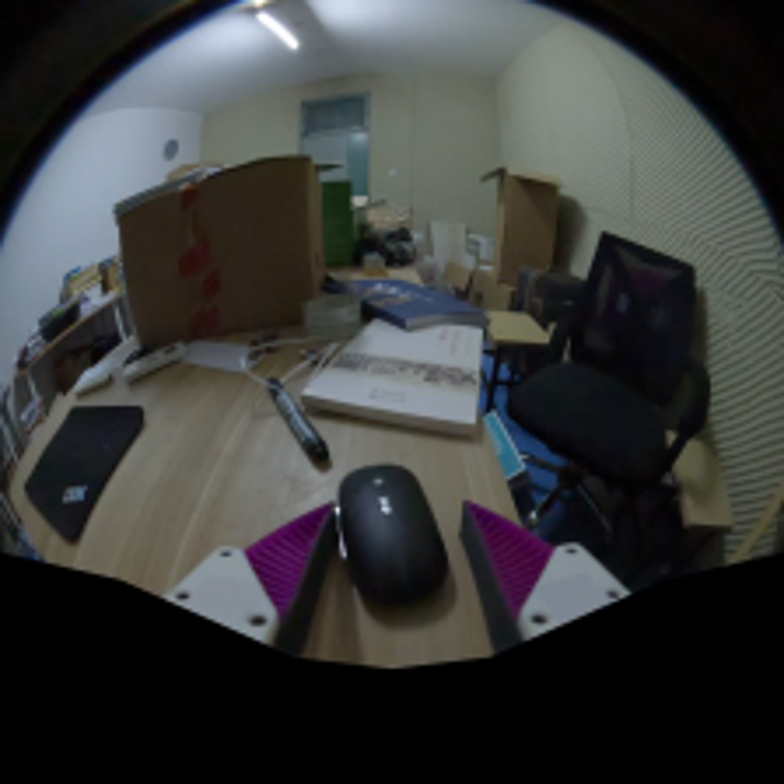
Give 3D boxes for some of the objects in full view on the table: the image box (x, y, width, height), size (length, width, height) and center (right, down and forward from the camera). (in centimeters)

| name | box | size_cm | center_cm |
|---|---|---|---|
| black computer mouse | [340, 466, 108, 140] | [8.2, 5.4, 3.7] | [-0.2, 8.7, 16.7] |

